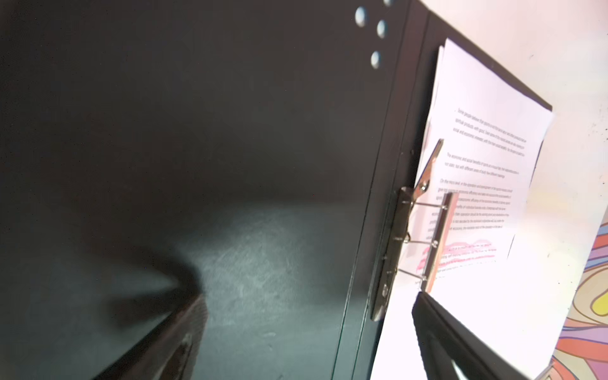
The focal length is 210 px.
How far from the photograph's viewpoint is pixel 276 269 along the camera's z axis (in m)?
0.119

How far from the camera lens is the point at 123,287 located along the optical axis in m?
0.087

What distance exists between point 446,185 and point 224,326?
188mm

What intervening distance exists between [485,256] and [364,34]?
263 millimetres

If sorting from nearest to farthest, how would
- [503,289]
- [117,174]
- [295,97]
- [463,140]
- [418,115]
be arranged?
[117,174] → [295,97] → [418,115] → [463,140] → [503,289]

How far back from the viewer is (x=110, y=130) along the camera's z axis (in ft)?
0.249

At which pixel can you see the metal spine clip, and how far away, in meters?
(394, 237), 0.159 meters

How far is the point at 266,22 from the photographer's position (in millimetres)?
92

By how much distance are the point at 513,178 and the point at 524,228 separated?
0.319 feet

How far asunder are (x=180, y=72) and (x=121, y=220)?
0.058m

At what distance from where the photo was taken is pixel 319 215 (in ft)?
0.411

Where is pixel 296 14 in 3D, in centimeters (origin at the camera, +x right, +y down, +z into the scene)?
(-0.4, -7.4, 9.7)

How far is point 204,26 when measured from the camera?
0.083 meters

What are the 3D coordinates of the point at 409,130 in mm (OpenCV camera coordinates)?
(72, -36, 146)

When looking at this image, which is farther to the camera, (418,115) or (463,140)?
(463,140)

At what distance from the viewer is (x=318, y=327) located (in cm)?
14.3

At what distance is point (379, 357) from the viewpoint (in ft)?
0.603

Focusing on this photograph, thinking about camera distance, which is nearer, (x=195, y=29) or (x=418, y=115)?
(x=195, y=29)
